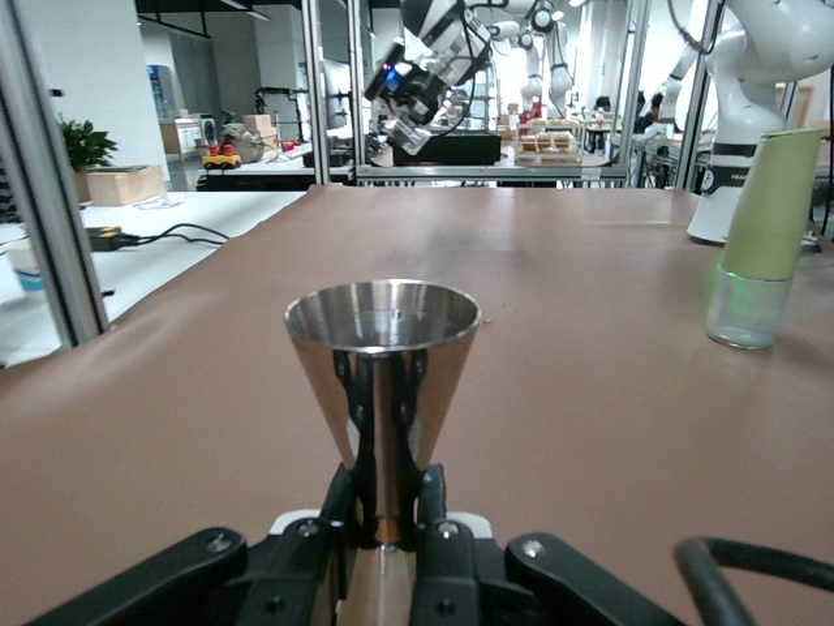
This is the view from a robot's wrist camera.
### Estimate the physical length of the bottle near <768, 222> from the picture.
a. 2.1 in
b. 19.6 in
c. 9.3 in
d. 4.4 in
c. 9.3 in

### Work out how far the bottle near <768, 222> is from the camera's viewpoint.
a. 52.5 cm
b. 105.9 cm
a. 52.5 cm

